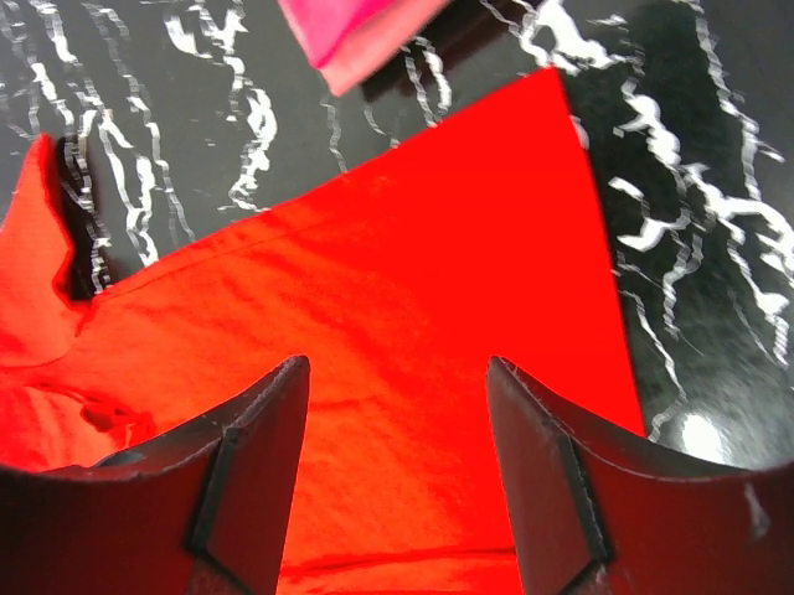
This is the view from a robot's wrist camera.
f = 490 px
- Q: lateral offset of the cloth located at (453, 253) from the end effector's fingertips. Use cm.
- Best guess: 2.6 cm right.
- What's the remaining forward stroke to the cloth located at (453, 253), in cm?
- The cloth located at (453, 253) is 8.4 cm ahead.
